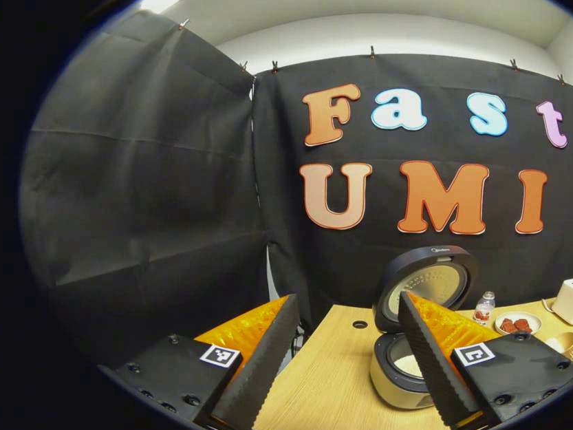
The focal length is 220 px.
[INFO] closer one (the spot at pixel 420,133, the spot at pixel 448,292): the spot at pixel 448,292
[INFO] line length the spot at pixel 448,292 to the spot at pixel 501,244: 497 mm
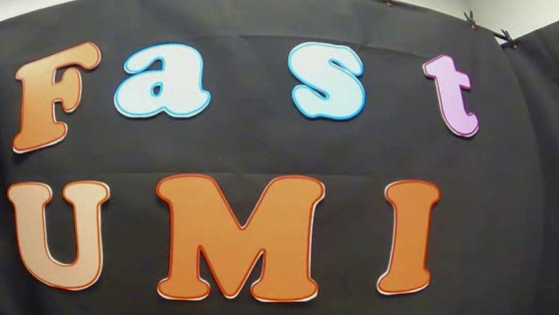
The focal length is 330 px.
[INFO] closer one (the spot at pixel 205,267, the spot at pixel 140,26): the spot at pixel 205,267
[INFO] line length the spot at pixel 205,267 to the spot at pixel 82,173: 367 mm
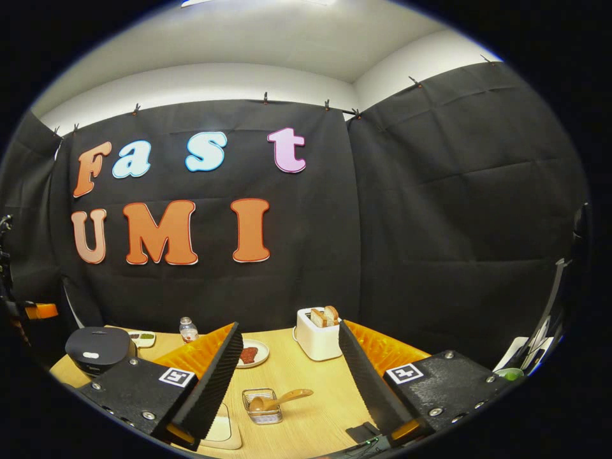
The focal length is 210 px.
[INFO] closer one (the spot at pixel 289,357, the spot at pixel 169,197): the spot at pixel 289,357
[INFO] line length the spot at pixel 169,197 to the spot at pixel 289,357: 841 mm
